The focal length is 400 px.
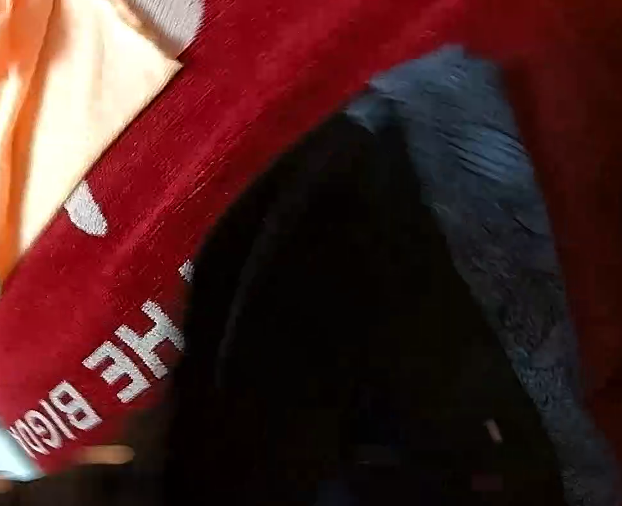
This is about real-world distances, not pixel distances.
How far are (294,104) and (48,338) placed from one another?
0.20m

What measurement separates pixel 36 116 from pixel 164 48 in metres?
0.08

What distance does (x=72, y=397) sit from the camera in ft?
0.67

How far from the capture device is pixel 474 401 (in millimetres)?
169

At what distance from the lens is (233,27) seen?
0.16m

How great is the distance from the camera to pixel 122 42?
161 millimetres

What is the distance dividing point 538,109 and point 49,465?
1.335 feet

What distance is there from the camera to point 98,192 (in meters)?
0.18

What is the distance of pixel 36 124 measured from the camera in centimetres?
17.0

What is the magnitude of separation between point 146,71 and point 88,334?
0.478 ft

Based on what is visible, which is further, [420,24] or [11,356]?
[11,356]

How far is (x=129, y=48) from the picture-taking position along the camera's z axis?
0.16m

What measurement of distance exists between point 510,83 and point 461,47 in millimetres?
27

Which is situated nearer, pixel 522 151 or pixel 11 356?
pixel 522 151

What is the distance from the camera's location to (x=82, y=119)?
0.556 feet

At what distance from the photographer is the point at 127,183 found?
0.571ft

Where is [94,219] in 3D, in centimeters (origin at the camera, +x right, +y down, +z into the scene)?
(-10.9, -1.8, 17.9)

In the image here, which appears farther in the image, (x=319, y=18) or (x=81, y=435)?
(x=81, y=435)

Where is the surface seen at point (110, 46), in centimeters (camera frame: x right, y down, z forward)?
(-9.5, -10.8, 16.1)

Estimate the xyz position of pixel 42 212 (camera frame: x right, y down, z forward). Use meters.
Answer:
(-0.147, -0.025, 0.181)

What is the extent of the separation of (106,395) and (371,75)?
222 millimetres
